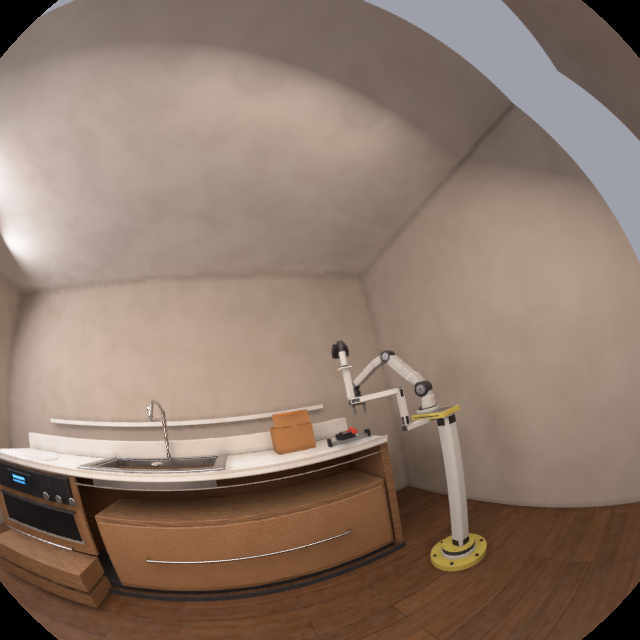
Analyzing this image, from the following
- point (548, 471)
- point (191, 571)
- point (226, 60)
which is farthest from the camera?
point (548, 471)

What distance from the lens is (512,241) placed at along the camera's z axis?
4.139 feet

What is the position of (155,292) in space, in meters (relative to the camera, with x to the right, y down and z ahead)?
(-1.727, -0.289, 2.213)

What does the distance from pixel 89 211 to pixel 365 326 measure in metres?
3.000

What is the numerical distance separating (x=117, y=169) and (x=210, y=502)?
2300 mm

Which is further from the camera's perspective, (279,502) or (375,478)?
(375,478)

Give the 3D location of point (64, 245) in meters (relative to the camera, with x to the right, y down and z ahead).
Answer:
(-2.303, -0.671, 1.319)

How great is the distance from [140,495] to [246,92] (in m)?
2.696

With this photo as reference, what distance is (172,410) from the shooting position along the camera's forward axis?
1889 millimetres

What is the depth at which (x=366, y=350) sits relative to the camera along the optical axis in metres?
2.783

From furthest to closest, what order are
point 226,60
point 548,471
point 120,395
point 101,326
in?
point 101,326 > point 120,395 > point 548,471 > point 226,60

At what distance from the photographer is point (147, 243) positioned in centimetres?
175.6

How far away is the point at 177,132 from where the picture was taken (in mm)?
980

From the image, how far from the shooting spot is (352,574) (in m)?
0.971

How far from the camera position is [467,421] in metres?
1.672

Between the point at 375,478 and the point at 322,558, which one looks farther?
the point at 375,478

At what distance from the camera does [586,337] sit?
2.688ft

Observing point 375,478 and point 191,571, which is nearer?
point 191,571

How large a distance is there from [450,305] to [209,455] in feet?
7.349

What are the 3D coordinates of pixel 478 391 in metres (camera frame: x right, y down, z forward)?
(1.219, 0.550, 1.595)

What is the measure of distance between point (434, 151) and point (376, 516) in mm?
2596

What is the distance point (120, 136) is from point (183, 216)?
2.778 ft

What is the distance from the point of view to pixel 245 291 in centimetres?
256.6
